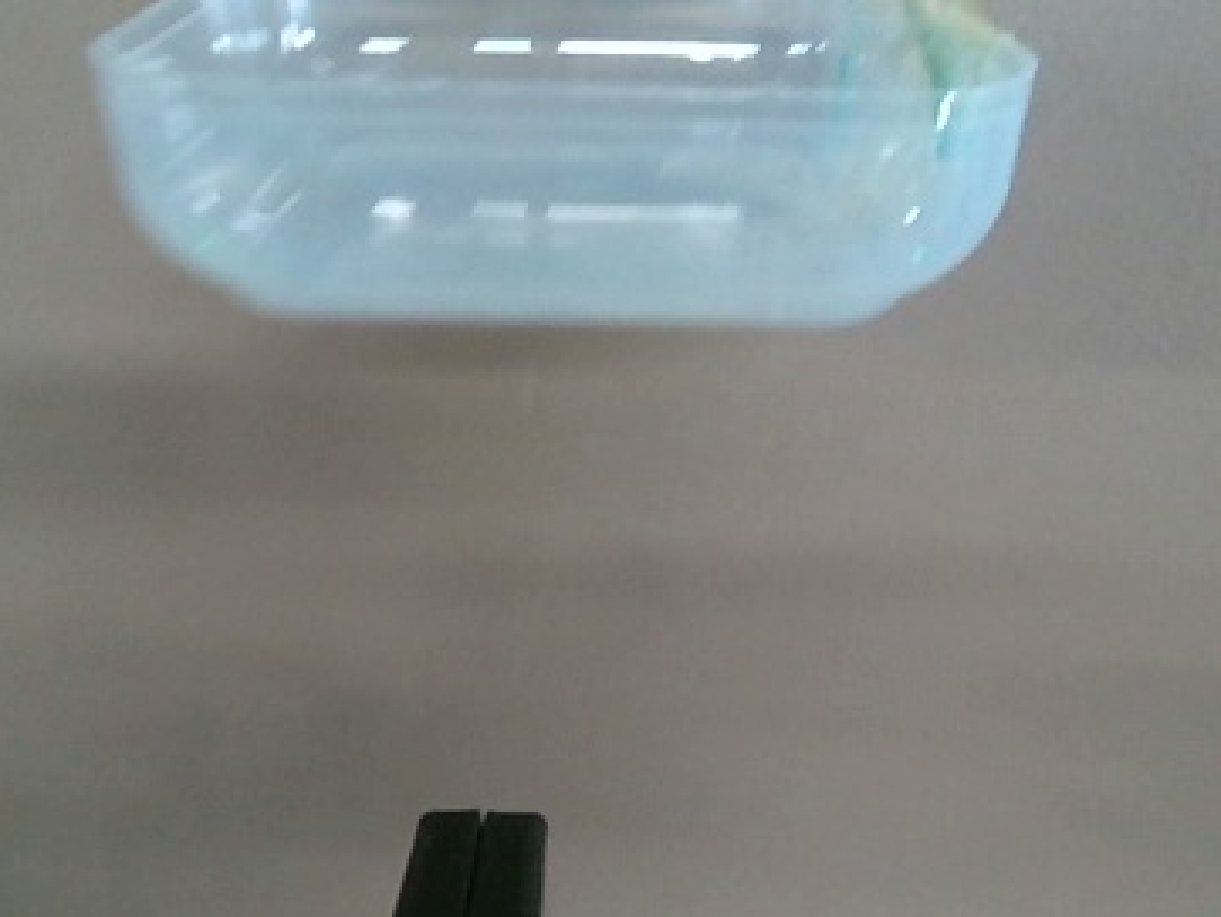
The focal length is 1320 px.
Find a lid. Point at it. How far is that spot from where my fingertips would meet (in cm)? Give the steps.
Where the fingertips would meet: at (483, 889), depth ≈ 16.4 cm
Lid: at (424, 133), depth ≈ 16.7 cm
Forward = object depth - fingertip depth = 16.7 - 16.4 = 0.3 cm
Right of the fingertips ≈ -0.8 cm
Down from the fingertips ≈ -9.5 cm
Straight-line distance = √(forward² + right² + down²) = √(0.3² + (-0.8)² + (-9.5)²) = 9.5 cm
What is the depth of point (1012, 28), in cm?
25.0
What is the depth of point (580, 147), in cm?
17.2
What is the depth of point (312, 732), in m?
0.284
